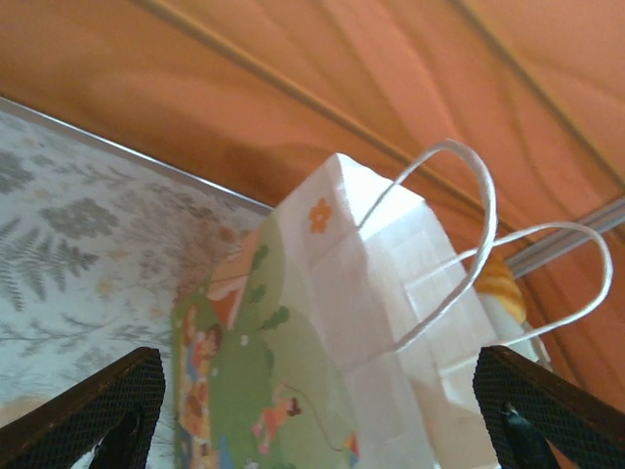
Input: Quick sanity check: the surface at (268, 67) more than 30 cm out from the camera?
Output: Yes.
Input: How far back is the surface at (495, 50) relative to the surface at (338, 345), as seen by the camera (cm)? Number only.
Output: 27.8
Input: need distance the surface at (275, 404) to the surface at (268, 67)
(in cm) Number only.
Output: 39.8
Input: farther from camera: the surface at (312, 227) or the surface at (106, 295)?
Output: surface at (106, 295)
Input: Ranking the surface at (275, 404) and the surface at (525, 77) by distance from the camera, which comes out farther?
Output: surface at (525, 77)
